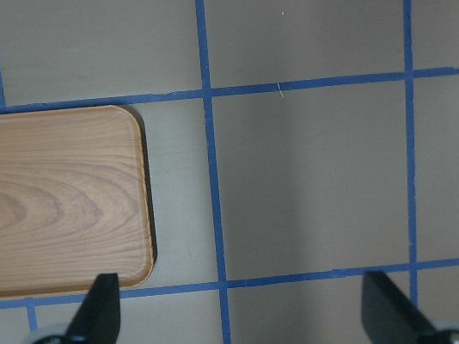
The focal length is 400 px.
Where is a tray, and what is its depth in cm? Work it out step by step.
Pixel: (33, 199)
Edge pixels: (29, 113), (43, 293)
Apparent size = √((43 - 29)² + (293 - 113)²) = 181 px
Real size ≈ 22.5 cm
Distance from the camera = focal length · real size / apparent size = 400 · 22.5 / 181 = 49.7 cm
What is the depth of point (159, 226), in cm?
49.1
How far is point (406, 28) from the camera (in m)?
0.469
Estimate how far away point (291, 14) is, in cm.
46.5
